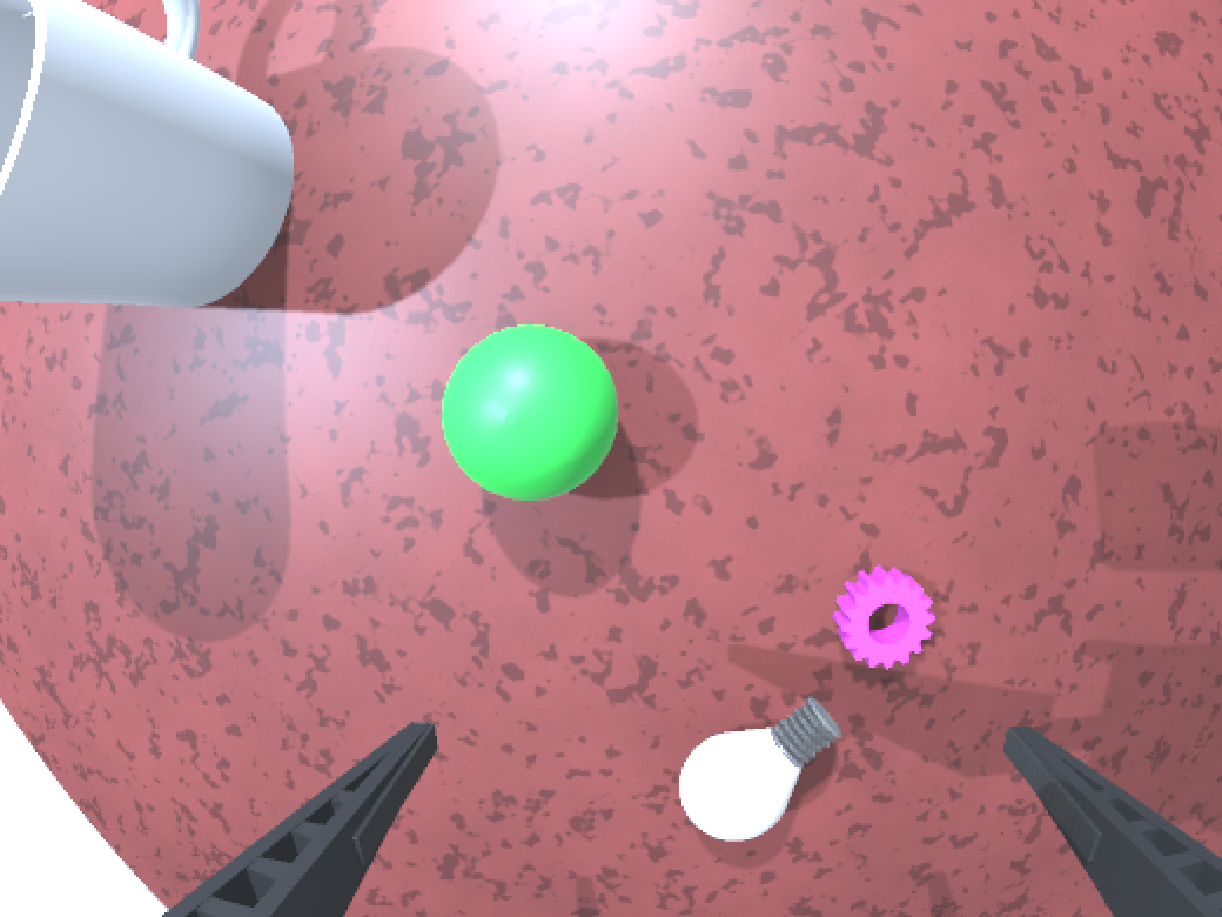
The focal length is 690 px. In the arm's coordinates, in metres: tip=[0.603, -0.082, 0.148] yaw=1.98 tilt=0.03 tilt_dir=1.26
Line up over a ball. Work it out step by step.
Ball: at (529, 412)
Where the gripper would land: (704, 588)
Error right in the picture ≈ -0.037 m
Error up in the picture ≈ 0.049 m
Picture right, in the arm's axes = (cos(yaw), sin(yaw)) = (cos(1.98), sin(1.98)) = (-0.398, 0.917)
Picture up, in the arm's axes = (-sin(yaw), cos(yaw)) = (-0.917, -0.398)
Move = error right × picture right + error up × picture up = -0.037 × (-0.398, 0.917) + 0.049 × (-0.917, -0.398) = (-0.030, -0.053) m
New position = tip + move = (0.603, -0.082) + (-0.030, -0.053) = (0.573, -0.135) m
Length of the move = √((-0.030)² + (-0.053)²) = 0.061 m
Lined up before the move (within 0.02 m)? 0.061 ≥ 0.02, so no
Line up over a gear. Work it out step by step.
Gear: at (891, 636)
Where the gripper would land: (704, 588)
Error right in the picture ≈ 0.052 m
Error up in the picture ≈ -0.012 m
Picture right, in the arm's axes = (cos(yaw), sin(yaw)) = (cos(1.98), sin(1.98)) = (-0.398, 0.917)
Picture up, in the arm's axes = (-sin(yaw), cos(yaw)) = (-0.917, -0.398)
Move = error right × picture right + error up × picture up = 0.052 × (-0.398, 0.917) + (-0.012) × (-0.917, -0.398) = (-0.010, 0.052) m
New position = tip + move = (0.603, -0.082) + (-0.010, 0.052) = (0.593, -0.030) m
Length of the move = √((-0.010)² + 0.052²) = 0.053 m
Lined up before the move (within 0.02 m)? 0.053 ≥ 0.02, so no
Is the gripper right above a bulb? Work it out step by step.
Bulb: at (753, 772)
Where the gripper would land: (704, 588)
Error right in the picture ≈ 0.013 m
Error up in the picture ≈ -0.041 m
Picture right, in the arm's axes = (cos(yaw), sin(yaw)) = (cos(1.98), sin(1.98)) = (-0.398, 0.917)
Picture up, in the arm's axes = (-sin(yaw), cos(yaw)) = (-0.917, -0.398)
Move = error right × picture right + error up × picture up = 0.013 × (-0.398, 0.917) + (-0.041) × (-0.917, -0.398) = (0.032, 0.028) m
New position = tip + move = (0.603, -0.082) + (0.032, 0.028) = (0.635, -0.054) m
Length of the move = √(0.032² + 0.028²) = 0.043 m
Lined up (within 0.02 m)? 0.043 ≥ 0.02, so no
